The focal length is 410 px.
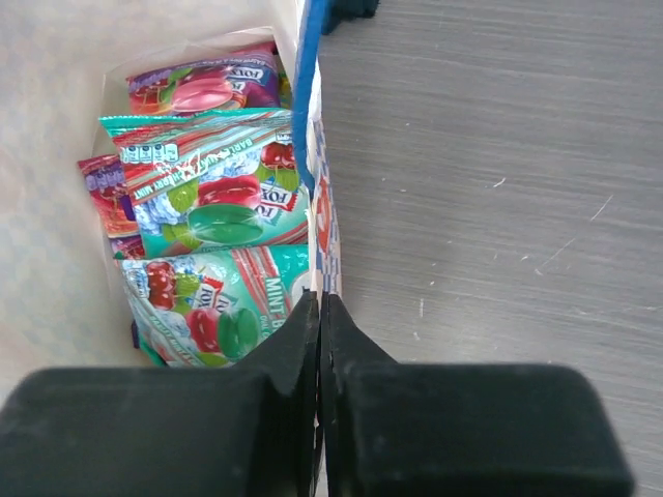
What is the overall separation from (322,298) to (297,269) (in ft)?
0.46

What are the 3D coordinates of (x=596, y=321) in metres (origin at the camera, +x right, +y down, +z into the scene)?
(0.242, 0.061, 0.361)

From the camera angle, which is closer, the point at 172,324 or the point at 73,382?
the point at 73,382

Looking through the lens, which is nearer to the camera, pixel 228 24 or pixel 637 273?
pixel 228 24

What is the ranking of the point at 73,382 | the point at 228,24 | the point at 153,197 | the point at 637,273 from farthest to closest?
the point at 637,273 > the point at 228,24 > the point at 153,197 > the point at 73,382

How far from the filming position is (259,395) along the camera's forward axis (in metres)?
0.04

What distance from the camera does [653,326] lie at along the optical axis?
14.01 inches

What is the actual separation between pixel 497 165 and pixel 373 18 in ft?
0.62

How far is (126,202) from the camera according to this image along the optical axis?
32.7 cm

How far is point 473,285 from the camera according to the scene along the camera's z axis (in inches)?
14.73

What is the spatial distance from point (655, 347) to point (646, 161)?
16.6cm

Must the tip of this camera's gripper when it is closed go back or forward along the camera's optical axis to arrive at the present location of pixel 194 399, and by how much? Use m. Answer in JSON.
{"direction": "back", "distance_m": 0.117}

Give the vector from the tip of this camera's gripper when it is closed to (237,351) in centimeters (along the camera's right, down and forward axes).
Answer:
(-6.3, 5.5, 15.3)

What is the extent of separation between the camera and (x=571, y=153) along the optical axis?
37.0 centimetres

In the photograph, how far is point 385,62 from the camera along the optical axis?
1.288 ft

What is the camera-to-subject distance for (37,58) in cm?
27.4

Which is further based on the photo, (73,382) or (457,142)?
(457,142)

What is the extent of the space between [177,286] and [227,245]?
0.04 m

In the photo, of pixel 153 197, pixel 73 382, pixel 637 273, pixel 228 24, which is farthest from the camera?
pixel 637 273

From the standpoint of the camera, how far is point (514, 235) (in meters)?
0.37

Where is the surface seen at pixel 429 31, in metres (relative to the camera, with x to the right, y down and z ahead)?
(0.100, -0.214, 0.389)

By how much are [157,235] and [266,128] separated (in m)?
0.11

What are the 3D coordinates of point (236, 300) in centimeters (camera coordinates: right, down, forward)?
(-6.1, 3.2, 27.7)

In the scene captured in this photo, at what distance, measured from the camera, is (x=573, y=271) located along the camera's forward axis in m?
0.36

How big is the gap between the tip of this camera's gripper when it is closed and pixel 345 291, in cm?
23.8

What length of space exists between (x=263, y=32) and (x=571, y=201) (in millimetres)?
309

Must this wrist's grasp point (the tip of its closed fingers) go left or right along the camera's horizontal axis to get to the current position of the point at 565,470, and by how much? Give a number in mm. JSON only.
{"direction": "right", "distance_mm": 20}
